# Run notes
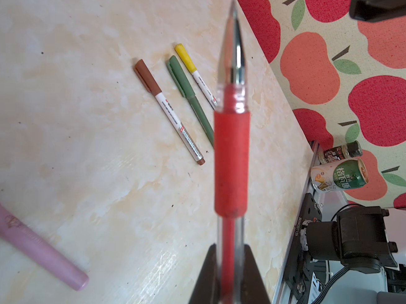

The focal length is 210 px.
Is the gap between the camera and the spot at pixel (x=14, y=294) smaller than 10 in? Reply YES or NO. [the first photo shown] YES
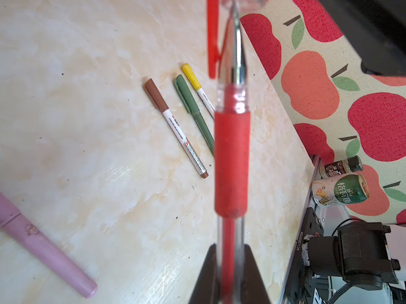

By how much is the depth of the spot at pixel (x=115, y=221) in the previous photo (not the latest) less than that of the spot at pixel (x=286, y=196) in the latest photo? 8.7 in
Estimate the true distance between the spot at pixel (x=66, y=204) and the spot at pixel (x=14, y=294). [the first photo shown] around 2.2 in
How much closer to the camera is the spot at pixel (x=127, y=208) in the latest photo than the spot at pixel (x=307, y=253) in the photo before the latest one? 6.1 in
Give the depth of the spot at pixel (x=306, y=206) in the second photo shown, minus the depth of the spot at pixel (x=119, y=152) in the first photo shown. 10.0 in
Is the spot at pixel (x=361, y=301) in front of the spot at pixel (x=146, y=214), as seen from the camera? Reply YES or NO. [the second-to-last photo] NO
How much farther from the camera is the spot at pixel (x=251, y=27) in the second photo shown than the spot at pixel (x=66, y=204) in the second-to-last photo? 14.6 in
